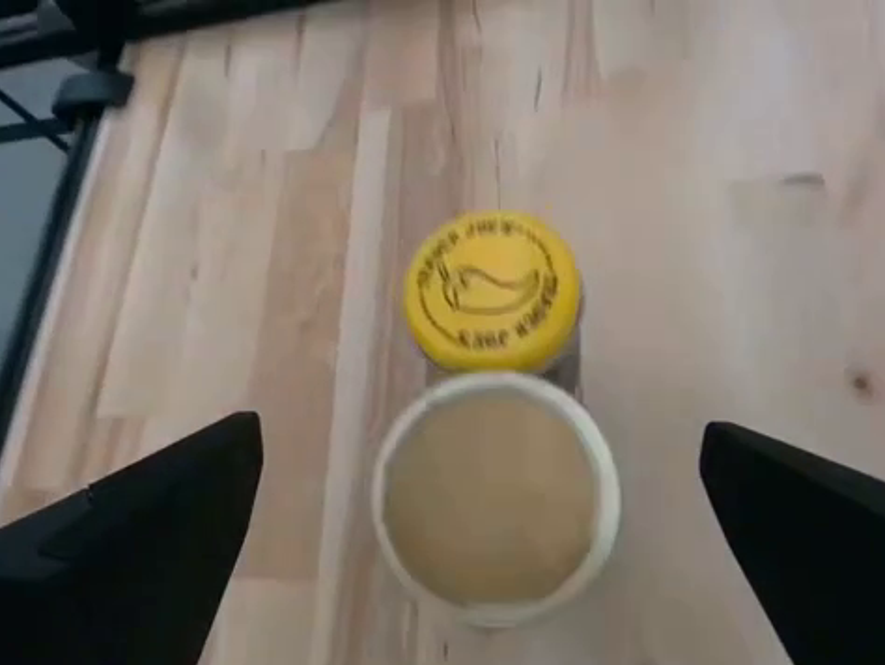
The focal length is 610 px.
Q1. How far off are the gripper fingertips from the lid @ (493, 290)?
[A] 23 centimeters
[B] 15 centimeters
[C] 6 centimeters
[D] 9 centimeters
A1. [C]

